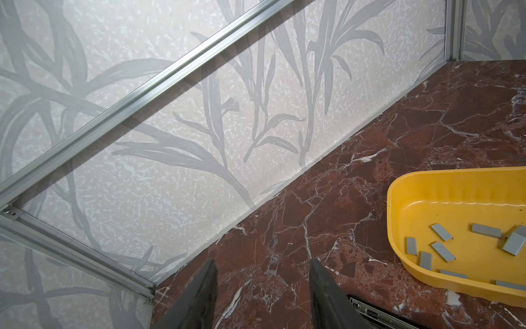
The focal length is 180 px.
<question>After the wrist spins the camera 180 degrees about its viewing axis, where does the yellow tray at (399, 217) appear, left or right?</question>
<answer>left</answer>
<question>Suppose a hand presses on the camera-view right side of the staples at (441, 232) and shoves it sideways; will the staples at (441, 232) go toward the gripper or away from the gripper?</question>
<answer>toward the gripper</answer>
